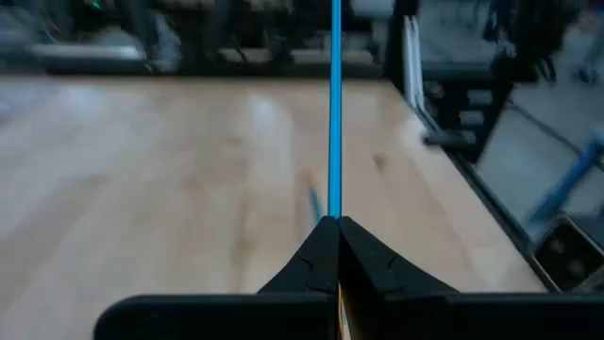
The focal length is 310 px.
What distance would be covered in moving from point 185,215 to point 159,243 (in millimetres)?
34

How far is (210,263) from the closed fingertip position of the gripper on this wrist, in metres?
0.160

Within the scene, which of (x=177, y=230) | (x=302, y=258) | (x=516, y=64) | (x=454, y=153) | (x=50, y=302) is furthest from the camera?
(x=516, y=64)

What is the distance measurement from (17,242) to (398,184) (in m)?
0.346

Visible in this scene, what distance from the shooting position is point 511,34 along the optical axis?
552 mm

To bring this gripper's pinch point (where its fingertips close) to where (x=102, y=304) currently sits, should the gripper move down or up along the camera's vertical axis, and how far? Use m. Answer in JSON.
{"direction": "down", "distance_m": 0.070}

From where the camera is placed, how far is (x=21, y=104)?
0.442 m

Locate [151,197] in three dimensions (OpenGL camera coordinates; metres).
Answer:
(-0.148, -0.024, -0.294)

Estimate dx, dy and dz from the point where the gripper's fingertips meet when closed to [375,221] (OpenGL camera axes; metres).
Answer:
(0.055, -0.025, -0.171)

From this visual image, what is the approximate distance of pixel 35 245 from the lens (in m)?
0.243

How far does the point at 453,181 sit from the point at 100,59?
0.617 meters

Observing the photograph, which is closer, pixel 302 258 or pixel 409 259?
pixel 302 258

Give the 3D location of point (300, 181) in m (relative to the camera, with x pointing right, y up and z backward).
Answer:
(-0.004, -0.009, -0.324)

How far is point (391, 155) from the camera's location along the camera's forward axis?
0.374m

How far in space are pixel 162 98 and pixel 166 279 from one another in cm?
34.6

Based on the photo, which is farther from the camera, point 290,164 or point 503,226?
point 290,164

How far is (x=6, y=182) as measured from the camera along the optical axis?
30.3cm

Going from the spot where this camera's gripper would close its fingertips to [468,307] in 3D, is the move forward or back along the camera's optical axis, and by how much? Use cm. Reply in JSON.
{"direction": "back", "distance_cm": 7.5}

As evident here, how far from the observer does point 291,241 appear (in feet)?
0.846

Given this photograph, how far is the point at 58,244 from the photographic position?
24.5cm

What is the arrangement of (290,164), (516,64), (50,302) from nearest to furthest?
(50,302), (290,164), (516,64)

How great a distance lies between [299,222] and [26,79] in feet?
1.831

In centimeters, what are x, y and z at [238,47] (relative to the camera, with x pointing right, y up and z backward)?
(-11.8, 22.3, -54.2)

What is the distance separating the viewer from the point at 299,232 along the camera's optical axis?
0.873ft

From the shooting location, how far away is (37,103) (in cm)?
44.8

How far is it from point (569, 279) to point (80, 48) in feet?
2.549

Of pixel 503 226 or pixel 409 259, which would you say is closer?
pixel 409 259
